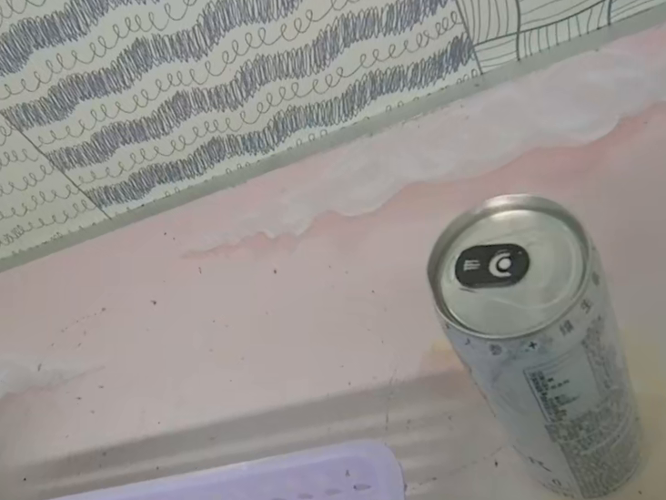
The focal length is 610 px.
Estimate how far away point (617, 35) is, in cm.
46.2
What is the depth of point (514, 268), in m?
0.203
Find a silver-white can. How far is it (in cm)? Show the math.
Position in the image: (518, 285)
Edges: (468, 370), (615, 326)
Apparent size = √((615 − 468)² + (370 − 326)²) = 153 px
Real size ≈ 4.9 cm
Depth = focal length × real size / apparent size = 610 × 4.9 / 153 = 19.5 cm
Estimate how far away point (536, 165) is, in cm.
41.3
